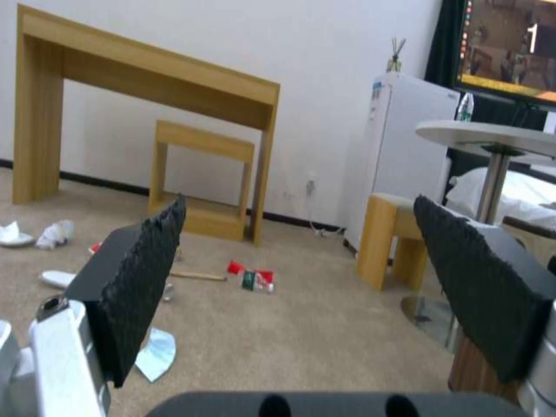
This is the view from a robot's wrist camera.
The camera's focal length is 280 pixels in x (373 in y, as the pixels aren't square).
### Where in the image do you see the round pedestal table, and how far from the camera (in centimeters)?
<493, 136>, 100cm

### How far away does the surface at <381, 46> sit from the point where this was shot?
The picture puts the surface at <381, 46> at a depth of 233cm.

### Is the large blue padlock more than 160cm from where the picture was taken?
I can't see the large blue padlock here.

### Find a white mini fridge. Give the pixel, then the depth in centimeters.
<406, 156>, 191cm

### Is the distance from the camera to the surface at <478, 292> smaller than the distance from the camera to the surface at <335, 139>?
yes

